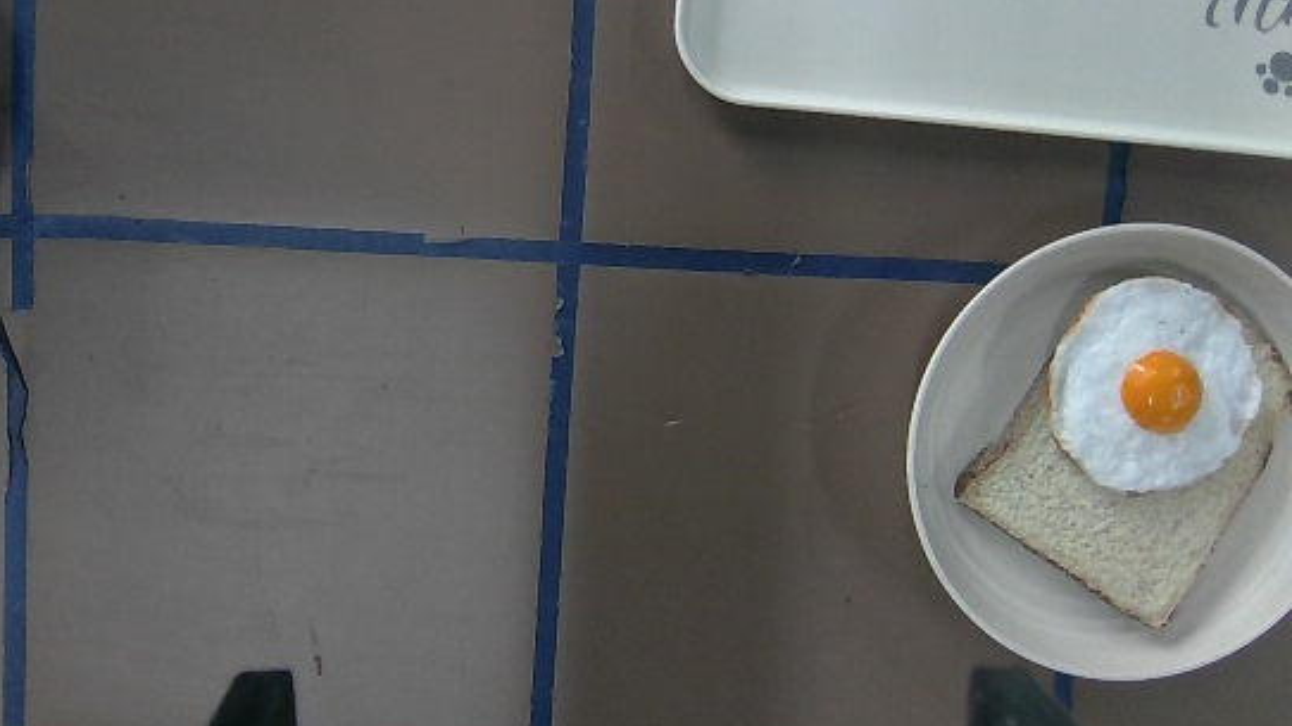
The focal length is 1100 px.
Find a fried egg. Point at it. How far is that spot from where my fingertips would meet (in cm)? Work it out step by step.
Where the fingertips would meet: pixel (623, 697), depth ~ 16.0 cm
Fried egg: pixel (1152, 374), depth ~ 46.3 cm
Ahead = object depth - fingertip depth = 46.3 - 16.0 = 30.3 cm
Right of the fingertips ~ 24.6 cm
Down from the fingertips ~ -2.7 cm
Distance = sqrt(ahead**2 + right**2 + down**2) = sqrt(30.3**2 + 24.6**2 + (-2.7)**2) = 39.1 cm
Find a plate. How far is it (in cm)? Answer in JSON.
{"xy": [1019, 601], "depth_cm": 49.0}
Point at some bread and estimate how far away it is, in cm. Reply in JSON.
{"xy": [1136, 548], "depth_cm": 48.2}
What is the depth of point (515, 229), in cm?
48.7
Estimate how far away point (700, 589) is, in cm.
50.1
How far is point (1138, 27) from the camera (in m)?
0.479
